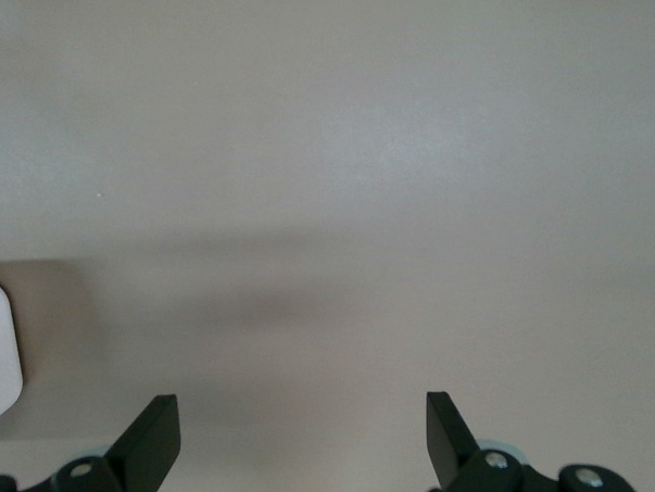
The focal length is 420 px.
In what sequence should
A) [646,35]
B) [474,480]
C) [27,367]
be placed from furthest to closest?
[27,367] → [646,35] → [474,480]

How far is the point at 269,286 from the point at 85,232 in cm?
25.8

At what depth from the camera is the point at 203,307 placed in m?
0.575

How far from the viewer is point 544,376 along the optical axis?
0.580 meters

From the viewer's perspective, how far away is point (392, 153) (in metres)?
0.542

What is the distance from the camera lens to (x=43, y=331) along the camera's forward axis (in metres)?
0.584

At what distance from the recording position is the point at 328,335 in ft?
1.894

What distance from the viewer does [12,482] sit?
10.7 cm

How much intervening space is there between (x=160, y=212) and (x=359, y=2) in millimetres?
368

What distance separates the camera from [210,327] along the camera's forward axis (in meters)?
0.579

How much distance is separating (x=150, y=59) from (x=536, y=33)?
484mm

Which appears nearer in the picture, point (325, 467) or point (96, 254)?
point (96, 254)

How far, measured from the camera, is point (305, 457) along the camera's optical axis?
604 mm

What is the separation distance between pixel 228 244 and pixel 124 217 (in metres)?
0.144

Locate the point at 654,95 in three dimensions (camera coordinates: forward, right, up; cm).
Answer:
(52.4, 41.3, 19.1)

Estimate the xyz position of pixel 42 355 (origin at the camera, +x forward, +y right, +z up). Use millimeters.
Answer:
(589, -401, -155)

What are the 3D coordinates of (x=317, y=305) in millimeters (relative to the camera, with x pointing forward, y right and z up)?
(572, -13, -81)

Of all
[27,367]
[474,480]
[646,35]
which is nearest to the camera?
[474,480]

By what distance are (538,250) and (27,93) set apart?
0.697 m

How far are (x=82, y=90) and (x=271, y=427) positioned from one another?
1.702 ft

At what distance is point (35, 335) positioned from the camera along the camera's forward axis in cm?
58.5

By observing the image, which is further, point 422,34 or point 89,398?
point 89,398

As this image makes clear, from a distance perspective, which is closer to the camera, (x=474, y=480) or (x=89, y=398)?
(x=474, y=480)
